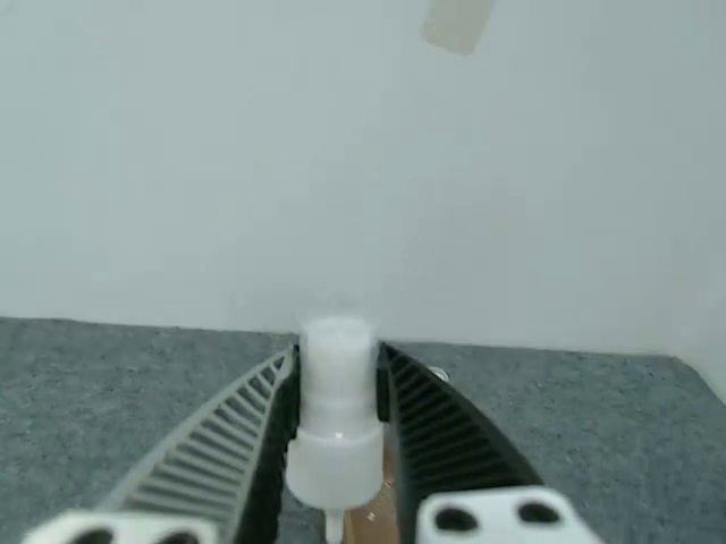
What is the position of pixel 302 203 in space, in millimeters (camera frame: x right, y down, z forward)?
(-58, -71, 497)

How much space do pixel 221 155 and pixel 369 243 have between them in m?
0.170

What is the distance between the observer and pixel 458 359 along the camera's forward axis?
0.573 meters

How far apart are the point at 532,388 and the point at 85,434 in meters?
0.428

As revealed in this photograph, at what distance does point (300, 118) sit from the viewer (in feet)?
1.482

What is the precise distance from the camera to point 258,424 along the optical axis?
9.2cm

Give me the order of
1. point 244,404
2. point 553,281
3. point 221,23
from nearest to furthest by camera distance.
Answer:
1. point 244,404
2. point 221,23
3. point 553,281

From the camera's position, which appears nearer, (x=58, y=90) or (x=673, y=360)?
(x=58, y=90)

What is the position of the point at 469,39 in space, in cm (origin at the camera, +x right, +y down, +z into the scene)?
(9.2, -20.4, 44.2)

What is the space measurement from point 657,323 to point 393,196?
16.70 inches

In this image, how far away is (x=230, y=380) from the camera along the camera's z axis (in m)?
0.458

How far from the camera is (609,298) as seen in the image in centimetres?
64.2

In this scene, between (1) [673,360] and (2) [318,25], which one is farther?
(1) [673,360]

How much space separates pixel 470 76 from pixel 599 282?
31.5 cm

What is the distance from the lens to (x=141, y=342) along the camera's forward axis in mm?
469

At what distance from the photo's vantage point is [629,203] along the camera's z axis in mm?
563

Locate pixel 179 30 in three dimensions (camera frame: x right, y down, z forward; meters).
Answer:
(-0.141, -0.191, 0.398)

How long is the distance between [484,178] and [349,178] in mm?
139

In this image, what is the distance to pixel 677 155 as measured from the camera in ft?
1.758

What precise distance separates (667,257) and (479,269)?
23.7 centimetres

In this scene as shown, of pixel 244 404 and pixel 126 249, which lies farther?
pixel 126 249

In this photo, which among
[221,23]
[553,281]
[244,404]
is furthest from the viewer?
[553,281]

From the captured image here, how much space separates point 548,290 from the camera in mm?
618
